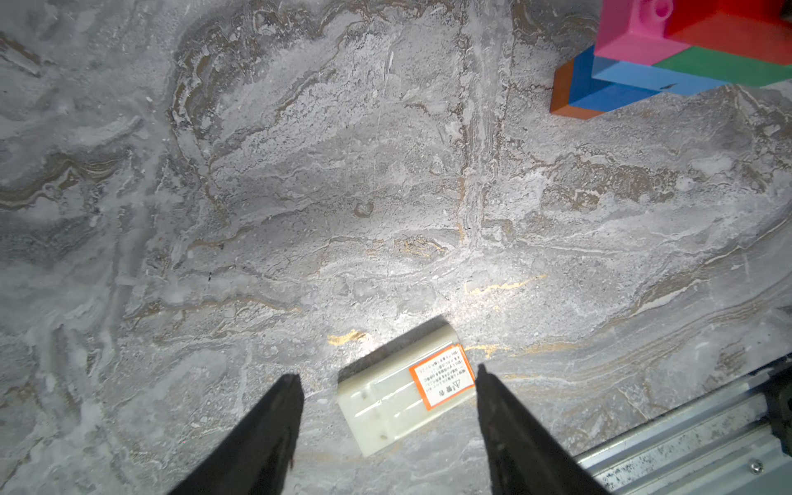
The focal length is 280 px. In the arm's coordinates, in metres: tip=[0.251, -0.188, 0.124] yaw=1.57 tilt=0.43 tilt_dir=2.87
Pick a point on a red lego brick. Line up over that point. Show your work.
Red lego brick: pixel (713, 24)
Spot straight below the gripper: (372, 297)
Gap right in the picture ≈ 0.129 m
Gap up in the picture ≈ 0.126 m
Picture right, in the arm's axes = (cos(yaw), sin(yaw)) = (cos(1.57), sin(1.57)) = (0.001, 1.000)
Picture up, in the arm's axes = (-sin(yaw), cos(yaw)) = (-1.000, 0.001)
Move = gap right × picture right + gap up × picture up = 0.129 × (0.001, 1.000) + 0.126 × (-1.000, 0.001) = (-0.126, 0.129) m
New position = tip + move = (0.251, -0.188) + (-0.126, 0.129) = (0.125, -0.059) m
Length of the move = √((-0.126)² + 0.129²) = 0.180 m
Already lined up (within 0.02 m)? 0.180 ≥ 0.02, so no
